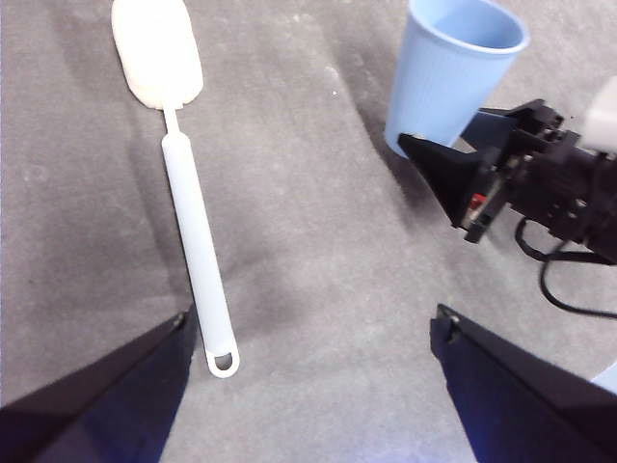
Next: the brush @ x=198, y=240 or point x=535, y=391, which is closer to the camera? point x=535, y=391
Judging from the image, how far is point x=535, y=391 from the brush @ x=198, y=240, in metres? 0.238 m
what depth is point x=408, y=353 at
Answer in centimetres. 33.1 cm
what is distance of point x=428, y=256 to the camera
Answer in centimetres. 37.4 cm
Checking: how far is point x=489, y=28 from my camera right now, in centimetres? 32.0 cm
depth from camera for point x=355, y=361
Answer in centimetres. 31.3 cm
